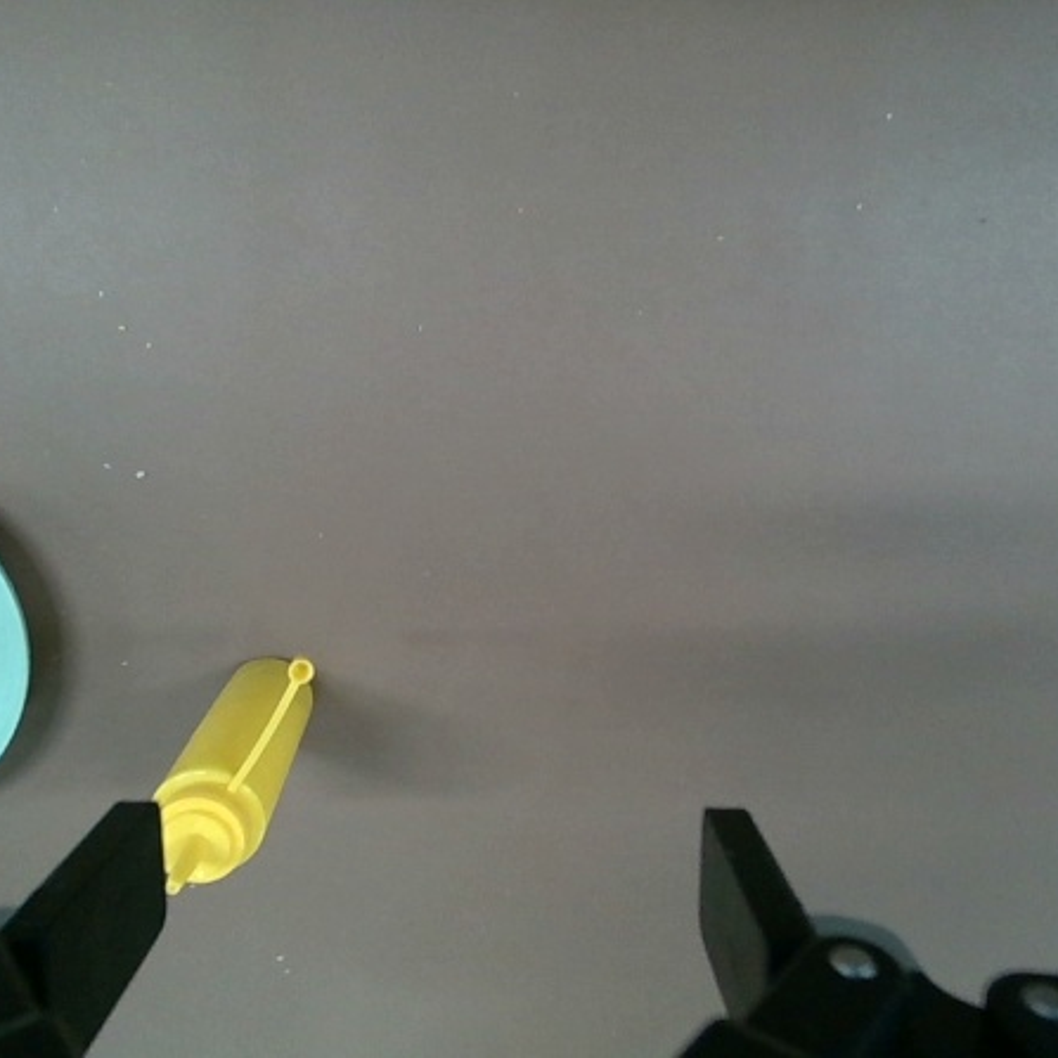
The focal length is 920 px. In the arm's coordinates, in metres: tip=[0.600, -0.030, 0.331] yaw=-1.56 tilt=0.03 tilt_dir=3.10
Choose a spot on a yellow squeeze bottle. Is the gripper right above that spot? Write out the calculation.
Yellow squeeze bottle: at (221, 791)
Going straight down, the gripper lands at: (477, 517)
Offset right in the image ≈ -0.102 m
Offset up in the image ≈ -0.086 m
Image right, in the arm's axes = (cos(yaw), sin(yaw)) = (cos(-1.56), sin(-1.56)) = (0.011, -1.000)
Image up, in the arm's axes = (-sin(yaw), cos(yaw)) = (1.000, 0.011)
Move = offset right * image right + offset up * image up = -0.102 * (0.011, -1.000) + (-0.086) * (1.000, 0.011) = (-0.087, 0.101) m
Target = tip + move = (0.600, -0.030) + (-0.087, 0.101) = (0.513, 0.071) m
Length of the move = sqrt((-0.087)^2 + 0.101^2) = 0.133 m
Lined up (within 0.02 m)? 0.133 >= 0.02, so no
